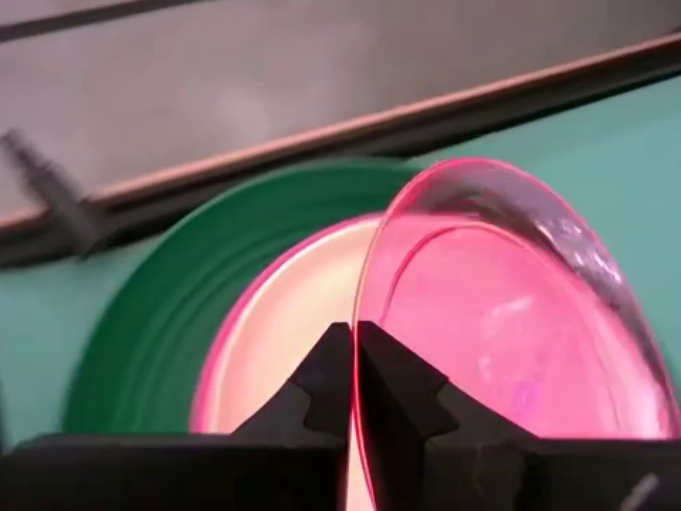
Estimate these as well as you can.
If I'm looking through this camera, how far away is the surface at column 207, row 426? Tell me briefly.
=> Around 6.8 inches.
I'd like the distance from the camera to the surface at column 158, row 335. Tell me briefly.
=> Somewhere near 8.0 inches.
How far off is the surface at column 361, row 91 from whoever took this picture? Tell me briefly.
=> Looks like 43.3 inches.
Distance of the surface at column 88, row 462 relative to the surface at column 152, row 223? Tell me briefly.
=> ~8.2 inches
